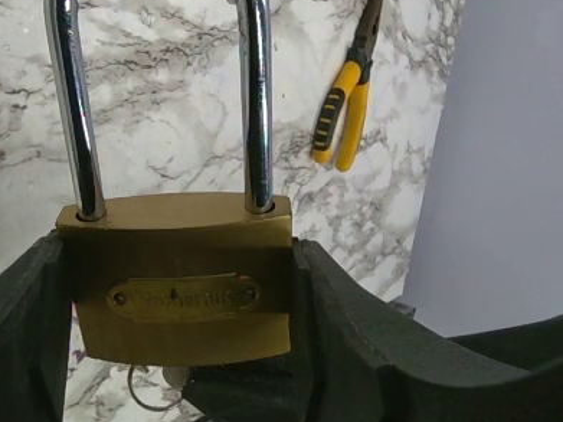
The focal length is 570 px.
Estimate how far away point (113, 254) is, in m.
0.135
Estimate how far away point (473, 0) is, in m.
0.659
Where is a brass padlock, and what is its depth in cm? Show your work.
Position in the image: (182, 275)
Opposite edges: (64, 133), (271, 122)
Size in pixels = sqrt((271 - 64)**2 + (133 - 122)**2) = 207 px
Actual size ~ 4.6 cm
Depth = focal length * actual size / size in pixels = 570 * 4.6 / 207 = 12.7 cm
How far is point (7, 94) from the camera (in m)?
0.239
